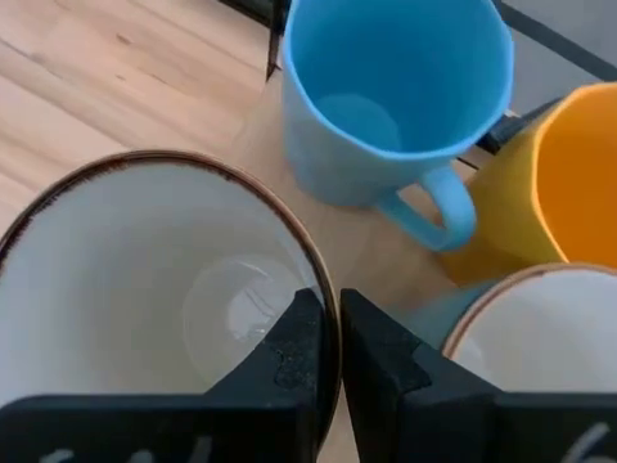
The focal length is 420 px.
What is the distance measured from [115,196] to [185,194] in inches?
0.75

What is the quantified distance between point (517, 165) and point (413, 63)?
76 mm

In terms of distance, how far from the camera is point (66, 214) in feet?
0.357

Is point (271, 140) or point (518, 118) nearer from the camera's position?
point (271, 140)

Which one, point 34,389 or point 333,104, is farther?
point 333,104

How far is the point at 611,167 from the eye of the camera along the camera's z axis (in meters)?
0.191

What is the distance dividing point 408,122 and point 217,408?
21.8cm

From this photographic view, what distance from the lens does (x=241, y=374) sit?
2.46 inches

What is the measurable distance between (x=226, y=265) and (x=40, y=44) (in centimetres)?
26.0

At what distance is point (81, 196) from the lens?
109 mm

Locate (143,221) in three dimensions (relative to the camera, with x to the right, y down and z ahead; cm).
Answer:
(-4.8, -0.3, 12.0)

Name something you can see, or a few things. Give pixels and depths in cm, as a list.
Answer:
- cream mug (142, 296): 13.0 cm
- light blue mug (391, 95): 22.9 cm

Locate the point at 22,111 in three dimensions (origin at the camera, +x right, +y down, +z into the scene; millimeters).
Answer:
(-192, -81, 271)

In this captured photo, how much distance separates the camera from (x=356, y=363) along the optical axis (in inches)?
3.33

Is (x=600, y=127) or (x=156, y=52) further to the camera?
(x=156, y=52)

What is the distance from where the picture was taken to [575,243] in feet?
0.724

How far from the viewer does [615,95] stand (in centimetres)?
16.5

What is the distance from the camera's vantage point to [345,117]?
0.798 ft
